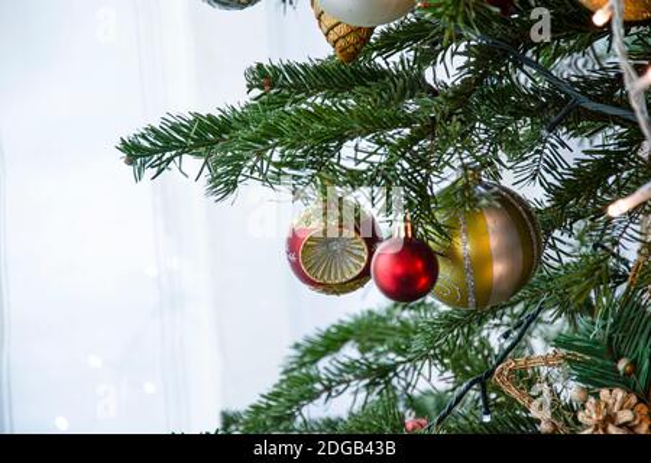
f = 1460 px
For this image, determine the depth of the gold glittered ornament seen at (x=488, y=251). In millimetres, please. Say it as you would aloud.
Nine hundred twenty-six millimetres
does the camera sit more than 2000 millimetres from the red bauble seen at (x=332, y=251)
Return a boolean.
False
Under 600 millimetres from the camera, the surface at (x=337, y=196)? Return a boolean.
False
